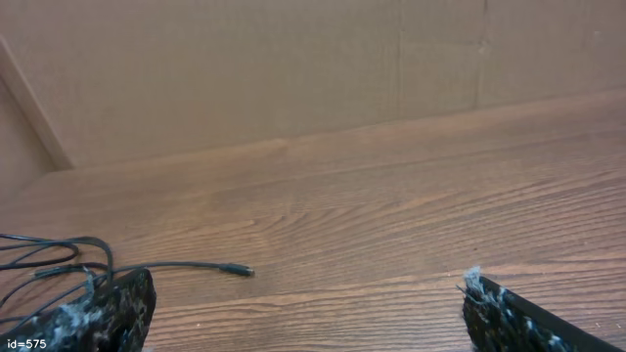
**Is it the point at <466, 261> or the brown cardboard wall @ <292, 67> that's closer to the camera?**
point at <466, 261>

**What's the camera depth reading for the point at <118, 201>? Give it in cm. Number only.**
50.7

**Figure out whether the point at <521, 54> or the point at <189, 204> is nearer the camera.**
point at <189, 204>

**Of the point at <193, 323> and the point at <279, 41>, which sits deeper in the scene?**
point at <279, 41>

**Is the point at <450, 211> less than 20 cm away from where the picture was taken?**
No.

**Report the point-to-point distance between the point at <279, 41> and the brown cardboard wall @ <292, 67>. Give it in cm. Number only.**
4.9

